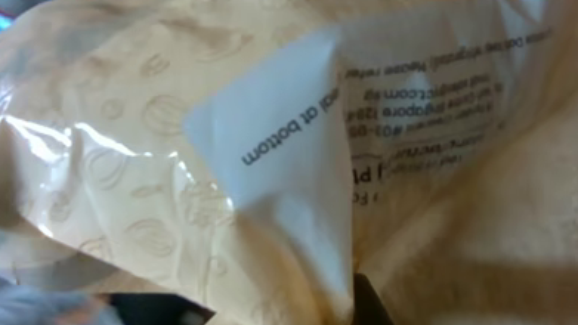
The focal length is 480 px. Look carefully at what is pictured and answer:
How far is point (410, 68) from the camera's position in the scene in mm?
92

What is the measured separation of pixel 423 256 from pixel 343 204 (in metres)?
0.035

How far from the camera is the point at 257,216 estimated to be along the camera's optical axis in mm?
81

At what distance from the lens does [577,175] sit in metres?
0.104

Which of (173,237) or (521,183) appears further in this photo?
(521,183)

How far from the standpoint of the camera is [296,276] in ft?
0.266

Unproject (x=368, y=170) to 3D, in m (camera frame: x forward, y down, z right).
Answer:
(0.098, 0.002, 0.016)

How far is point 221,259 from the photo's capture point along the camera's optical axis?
82 mm

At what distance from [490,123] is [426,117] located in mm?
17

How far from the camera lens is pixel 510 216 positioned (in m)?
0.107

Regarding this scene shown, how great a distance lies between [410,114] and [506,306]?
0.051 metres

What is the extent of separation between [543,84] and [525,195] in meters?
0.026

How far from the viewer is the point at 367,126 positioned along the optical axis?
0.308 ft

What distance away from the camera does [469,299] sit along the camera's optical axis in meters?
0.107

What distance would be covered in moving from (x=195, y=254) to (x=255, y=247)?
0.011 meters

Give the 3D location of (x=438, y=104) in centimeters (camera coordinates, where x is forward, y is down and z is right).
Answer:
(9.6, -1.2, 3.1)

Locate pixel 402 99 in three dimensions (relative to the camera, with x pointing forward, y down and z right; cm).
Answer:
(9.4, -1.3, 2.3)

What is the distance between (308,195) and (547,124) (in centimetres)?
6.3

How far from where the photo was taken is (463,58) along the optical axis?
0.311ft
